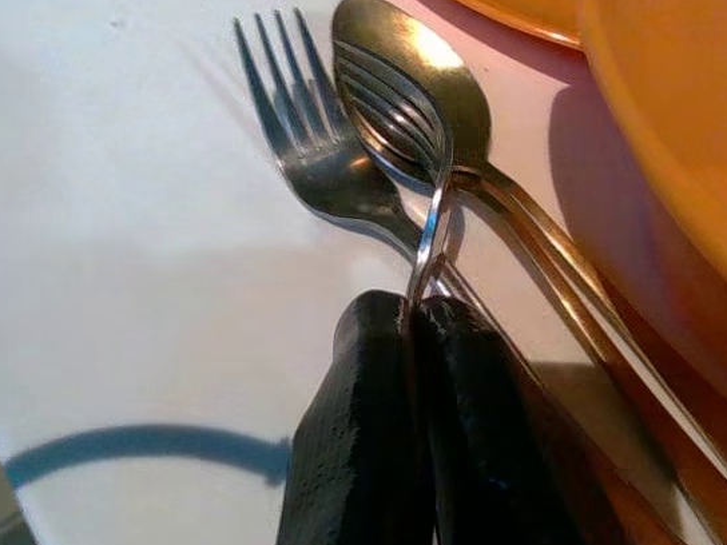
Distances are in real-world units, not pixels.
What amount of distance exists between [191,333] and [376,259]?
0.137 ft

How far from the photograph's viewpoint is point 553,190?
0.131 meters

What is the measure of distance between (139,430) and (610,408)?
0.090m

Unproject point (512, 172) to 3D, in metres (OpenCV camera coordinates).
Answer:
(0.036, -0.024, 0.132)

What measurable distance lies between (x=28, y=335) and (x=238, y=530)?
0.057m

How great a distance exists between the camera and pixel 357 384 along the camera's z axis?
0.070 m

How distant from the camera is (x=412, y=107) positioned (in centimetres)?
13.0

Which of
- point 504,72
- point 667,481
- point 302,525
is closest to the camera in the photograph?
point 302,525

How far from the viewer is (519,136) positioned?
139mm

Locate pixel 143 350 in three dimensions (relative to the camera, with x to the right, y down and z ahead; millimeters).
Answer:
(-44, 16, 109)

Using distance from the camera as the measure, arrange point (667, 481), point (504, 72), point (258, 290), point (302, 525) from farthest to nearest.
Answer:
point (504, 72)
point (258, 290)
point (667, 481)
point (302, 525)

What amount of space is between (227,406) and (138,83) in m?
0.093

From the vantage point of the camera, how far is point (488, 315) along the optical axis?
0.115 m

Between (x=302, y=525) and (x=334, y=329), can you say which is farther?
(x=334, y=329)

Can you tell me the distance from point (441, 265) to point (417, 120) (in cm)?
3.6

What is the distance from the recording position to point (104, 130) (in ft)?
0.443

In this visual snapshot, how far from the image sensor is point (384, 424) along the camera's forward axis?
65mm

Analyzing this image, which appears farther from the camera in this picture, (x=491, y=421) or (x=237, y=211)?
(x=237, y=211)

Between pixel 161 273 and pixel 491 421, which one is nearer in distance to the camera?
pixel 491 421

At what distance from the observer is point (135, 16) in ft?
0.528

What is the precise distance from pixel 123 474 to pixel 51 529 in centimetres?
1.4

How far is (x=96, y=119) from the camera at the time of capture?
13.7cm

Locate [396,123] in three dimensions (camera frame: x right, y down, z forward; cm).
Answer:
(0.8, -3.7, 13.3)
